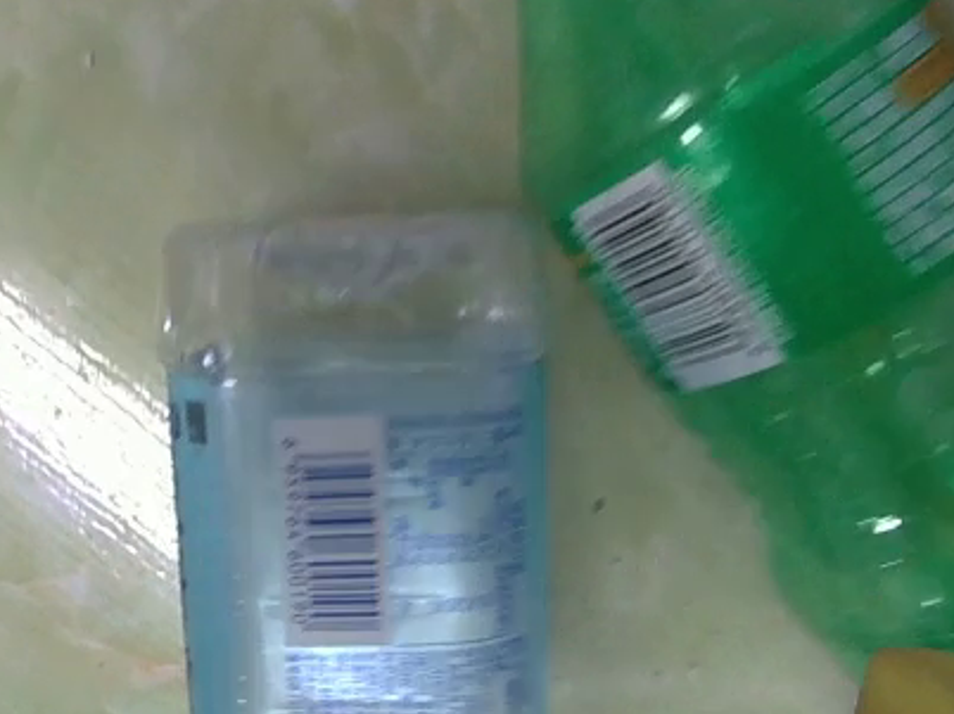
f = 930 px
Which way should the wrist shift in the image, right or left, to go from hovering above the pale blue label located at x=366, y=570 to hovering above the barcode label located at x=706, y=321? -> right
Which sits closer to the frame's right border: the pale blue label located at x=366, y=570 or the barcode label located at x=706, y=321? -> the barcode label
